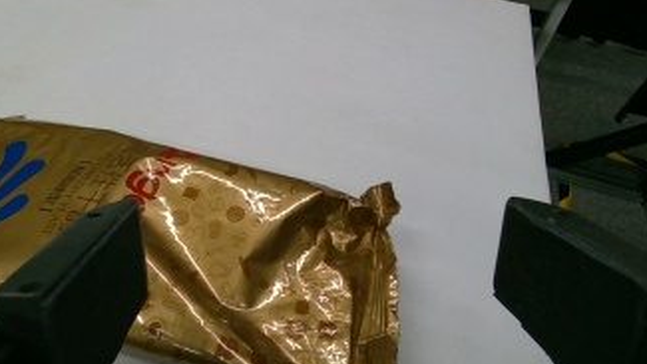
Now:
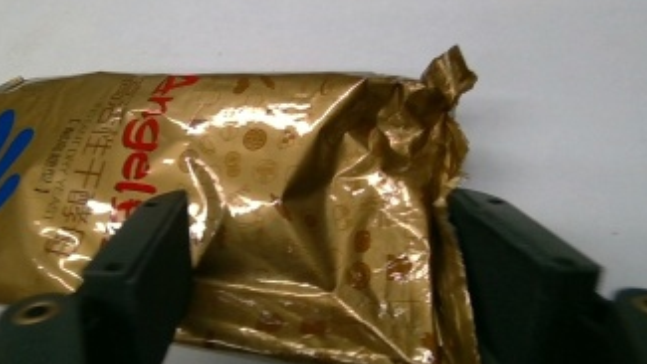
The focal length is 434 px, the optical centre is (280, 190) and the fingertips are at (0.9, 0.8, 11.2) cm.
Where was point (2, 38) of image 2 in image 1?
out of view
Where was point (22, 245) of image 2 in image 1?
[19, 251]
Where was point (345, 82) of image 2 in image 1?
[308, 189]
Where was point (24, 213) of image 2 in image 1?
[26, 226]
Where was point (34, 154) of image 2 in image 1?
[44, 181]
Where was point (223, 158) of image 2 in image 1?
[209, 222]
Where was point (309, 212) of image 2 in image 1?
[265, 277]
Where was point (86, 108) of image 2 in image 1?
[98, 154]
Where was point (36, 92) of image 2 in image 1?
[49, 132]
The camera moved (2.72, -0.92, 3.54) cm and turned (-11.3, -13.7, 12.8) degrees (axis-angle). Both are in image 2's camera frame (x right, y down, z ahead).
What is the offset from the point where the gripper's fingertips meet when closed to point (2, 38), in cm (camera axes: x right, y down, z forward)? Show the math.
In image 1: out of view, so can't triangulate
Depth by eye ≈ 24.5 cm
Right of the camera ≈ -15.9 cm
Down from the camera ≈ -8.7 cm
From the fingertips = (right, down, depth) - fingertips = (-15.9, -8.7, 24.5) - (0.9, 0.8, 11.2) = (-16.8, -9.5, 13.3) cm
Would closing now pinch that exact spot? no
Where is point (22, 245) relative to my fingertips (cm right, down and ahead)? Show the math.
In image 1: (19, 251)
Lens distortion: small
Corrected for the turn = (19, 251) rotated by (11.3, 13.7, -12.8) degrees = (155, 203)
Shift in x = 155 - 22 = 133 px
Pixels from centre = 155 - 280 = -125 px
Depth = (focal length * move right - pixels from centre * move ahead) / shift = (434 * 2.72 - (-125) * 3.54) / 133 = (1180.48 - (-442.5)) / 133 = 1622.98 / 133 = 12.2 cm
Right of the camera = (x - centre x) * depth / focal length = (22 - 280) * 12.2 / 434 = -7.3 cm
Down from the camera = (y - centre y) * depth / focal length = (245 - 190) * 12.2 / 434 = 1.5 cm
From the fingertips = (right, down, depth) - fingertips = (-7.3, 1.5, 12.2) - (0.9, 0.8, 11.2) = (-8.2, 0.7, 1.0) cm
Would closing now pinch that exact spot? no
